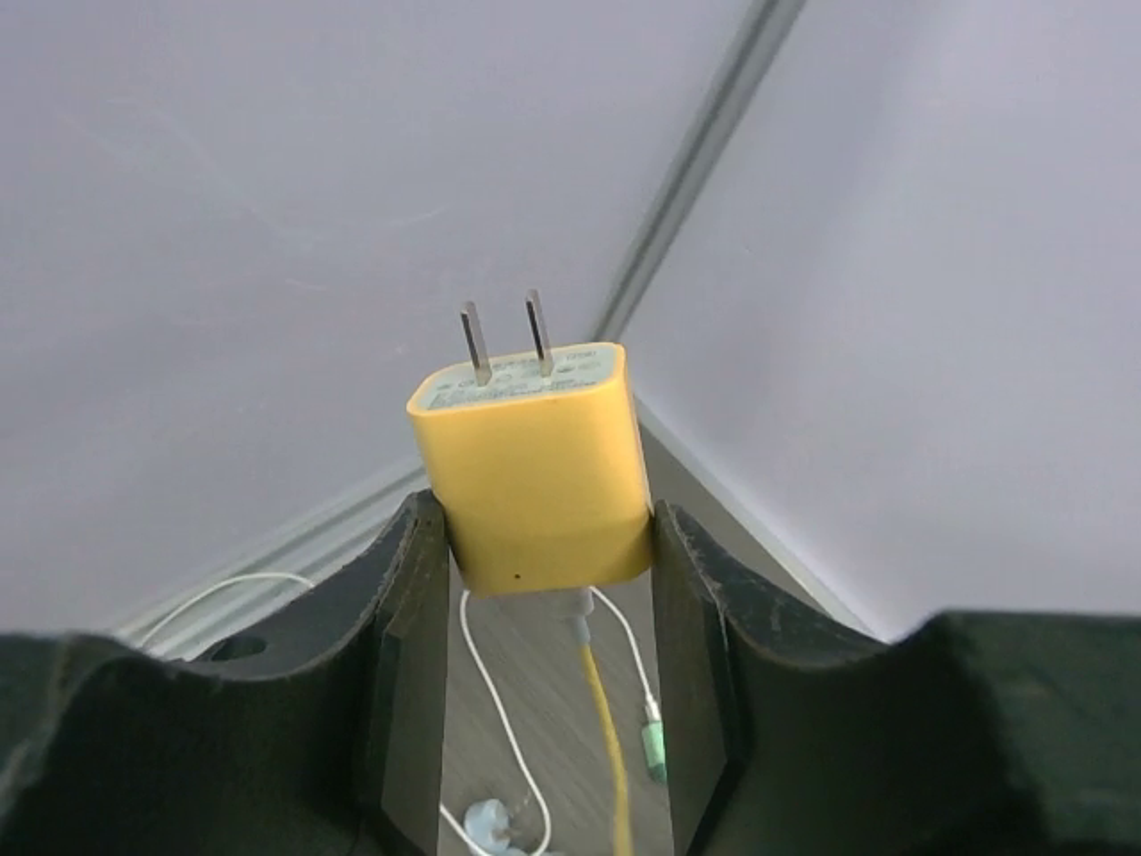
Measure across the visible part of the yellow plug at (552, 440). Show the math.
Real span ≈ 4.0 cm
Opposite edges: (425, 462), (638, 426)
Apparent span = √((638 - 425)² + (462 - 426)²) = 216 px
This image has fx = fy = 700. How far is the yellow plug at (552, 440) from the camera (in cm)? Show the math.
Distance = focal length × real span / apparent span = 700 × 4.0 / 216 = 13.0 cm
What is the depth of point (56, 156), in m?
0.268
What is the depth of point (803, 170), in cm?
58.8
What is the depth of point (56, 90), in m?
0.253
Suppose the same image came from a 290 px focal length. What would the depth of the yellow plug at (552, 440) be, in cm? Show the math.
Distance = focal length × real span / apparent span = 290 × 4.0 / 216 = 5.4 cm
